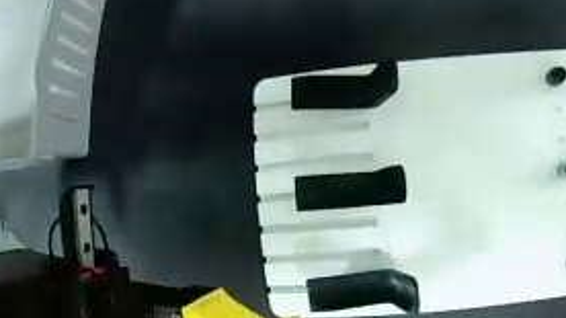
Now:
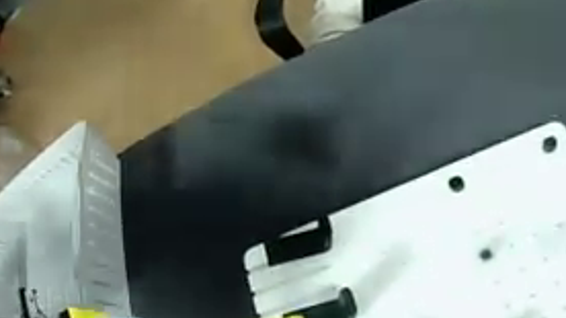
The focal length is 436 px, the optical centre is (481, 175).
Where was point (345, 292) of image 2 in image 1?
[394, 170]
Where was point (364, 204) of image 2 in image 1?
[438, 62]
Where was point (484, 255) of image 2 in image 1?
[564, 169]
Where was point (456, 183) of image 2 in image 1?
[557, 75]
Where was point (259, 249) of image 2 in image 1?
[280, 83]
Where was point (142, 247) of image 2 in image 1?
[122, 52]
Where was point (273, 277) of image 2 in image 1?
[290, 123]
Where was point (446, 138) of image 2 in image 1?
[551, 19]
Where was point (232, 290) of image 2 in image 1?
[229, 126]
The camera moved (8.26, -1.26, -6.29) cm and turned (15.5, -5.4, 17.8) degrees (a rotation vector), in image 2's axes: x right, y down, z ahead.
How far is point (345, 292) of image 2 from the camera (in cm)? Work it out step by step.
In image 1: (394, 170)
Lens distortion: too large to triangulate
Depth by eye ≈ 28.5 cm
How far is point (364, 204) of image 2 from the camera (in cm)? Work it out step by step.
In image 1: (438, 62)
Lens distortion: small
Corrected for the turn = (438, 62) rotated by (-15.5, 5.4, -17.8) degrees = (466, 192)
Shift in x = 466 - 364 = 102 px
Pixels from centre = 466 - 481 = -15 px
Depth = (focal length * move right - pixels from centre * move ahead) / shift = (436 * 8.26 - (-15) * (-6.29)) / 102 = (3601.36 - 94.35) / 102 = 3507.01 / 102 = 34.4 cm
